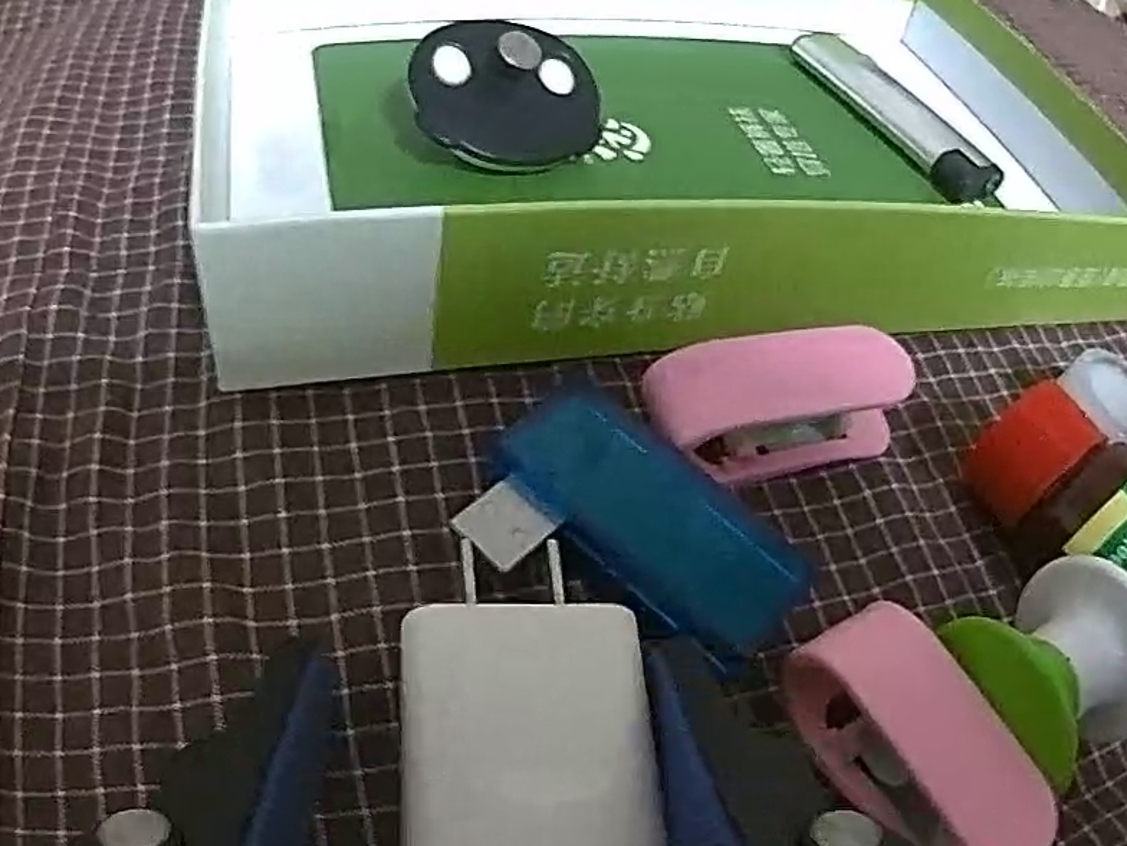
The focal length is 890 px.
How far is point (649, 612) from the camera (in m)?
0.13
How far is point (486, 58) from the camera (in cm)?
19.1
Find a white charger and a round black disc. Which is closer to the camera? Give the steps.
White charger: at (528, 712), depth ≈ 10.6 cm
Round black disc: at (503, 95), depth ≈ 19.0 cm
Comparison: 10.6 < 19.0
Closer to the camera: white charger
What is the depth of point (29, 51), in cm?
22.9
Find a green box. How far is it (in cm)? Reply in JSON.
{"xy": [328, 271], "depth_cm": 13.4}
